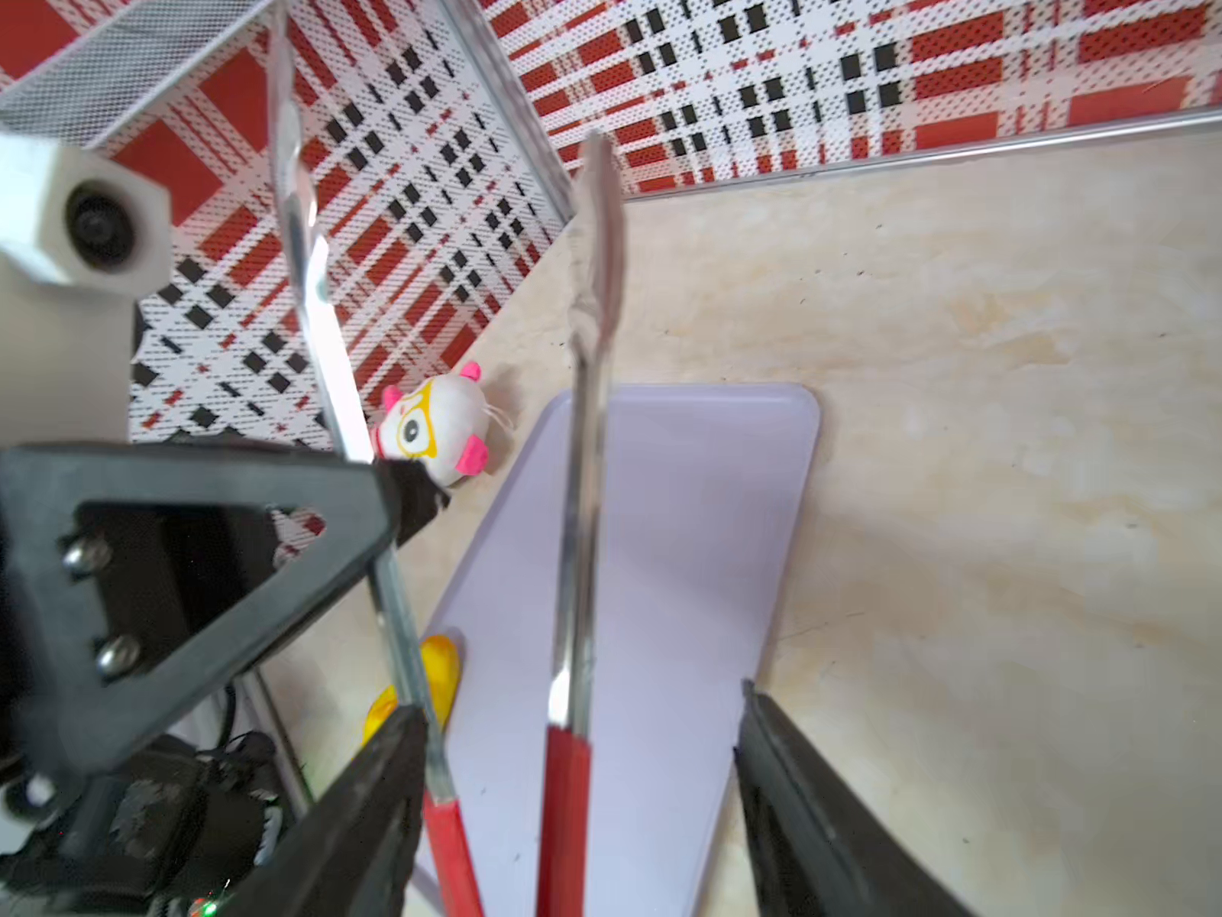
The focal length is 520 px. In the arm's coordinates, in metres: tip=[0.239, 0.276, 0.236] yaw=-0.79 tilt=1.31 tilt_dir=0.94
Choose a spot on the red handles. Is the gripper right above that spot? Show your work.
Red handles: at (564, 811)
Where the gripper would land: (575, 741)
Error right in the picture ≈ -0.003 m
Error up in the picture ≈ -0.009 m
Picture right, in the arm's axes = (cos(yaw), sin(yaw)) = (cos(-0.79), sin(-0.79)) = (0.704, -0.710)
Picture up, in the arm's axes = (-sin(yaw), cos(yaw)) = (0.710, 0.704)
Move = error right × picture right + error up × picture up = -0.003 × (0.704, -0.710) + (-0.009) × (0.710, 0.704) = (-0.009, -0.004) m
Goal = tip + move = (0.239, 0.276) + (-0.009, -0.004) = (0.230, 0.272) m
Length of the move = √((-0.009)² + (-0.004)²) = 0.010 m
Lined up (within 0.02 m)? 0.010 < 0.02, so yes
